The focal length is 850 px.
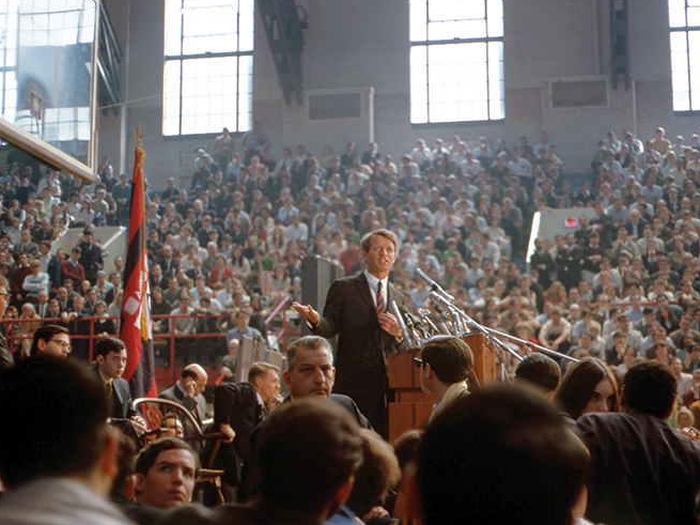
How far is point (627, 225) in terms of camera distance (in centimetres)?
1337

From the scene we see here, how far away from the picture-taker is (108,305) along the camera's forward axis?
13.1m

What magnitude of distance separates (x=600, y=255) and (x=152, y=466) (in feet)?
35.2

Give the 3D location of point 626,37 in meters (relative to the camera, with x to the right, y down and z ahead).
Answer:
(5.95, -4.83, 18.35)

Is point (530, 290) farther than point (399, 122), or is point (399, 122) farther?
point (399, 122)

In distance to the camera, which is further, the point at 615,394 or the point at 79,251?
the point at 79,251

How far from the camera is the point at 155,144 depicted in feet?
66.5

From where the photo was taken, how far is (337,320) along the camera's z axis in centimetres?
469

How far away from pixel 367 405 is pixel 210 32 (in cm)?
1762

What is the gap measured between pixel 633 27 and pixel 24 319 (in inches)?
569

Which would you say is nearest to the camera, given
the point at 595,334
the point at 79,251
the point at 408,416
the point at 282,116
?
the point at 408,416

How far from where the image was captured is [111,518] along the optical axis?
0.87 metres

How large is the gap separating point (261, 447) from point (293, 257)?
1274 cm

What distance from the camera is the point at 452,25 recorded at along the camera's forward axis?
20.0 meters

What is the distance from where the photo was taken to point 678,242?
12254 millimetres

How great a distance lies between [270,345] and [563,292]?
4.03 meters

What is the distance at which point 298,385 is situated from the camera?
3449 mm

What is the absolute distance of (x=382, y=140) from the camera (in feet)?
64.5

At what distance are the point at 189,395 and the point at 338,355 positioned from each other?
3.51 meters

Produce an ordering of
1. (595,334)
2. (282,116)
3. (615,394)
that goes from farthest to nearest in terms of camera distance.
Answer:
(282,116) → (595,334) → (615,394)

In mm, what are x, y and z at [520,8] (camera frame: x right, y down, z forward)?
(3925, -5843, 19514)

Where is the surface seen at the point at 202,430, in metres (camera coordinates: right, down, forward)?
(-1.05, 1.19, 6.01)
